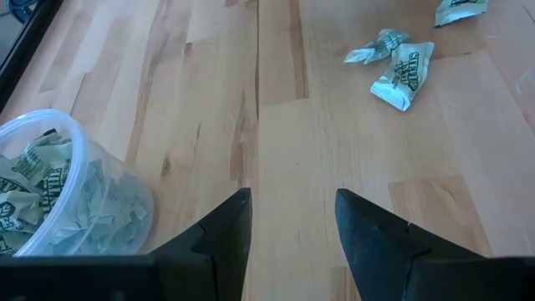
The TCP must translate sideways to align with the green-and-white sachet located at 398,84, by 8.0 centimetres to the right.
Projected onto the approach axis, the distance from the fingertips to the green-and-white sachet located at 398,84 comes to 9.9 centimetres.
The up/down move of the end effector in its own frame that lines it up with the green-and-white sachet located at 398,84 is 3.6 centimetres up.
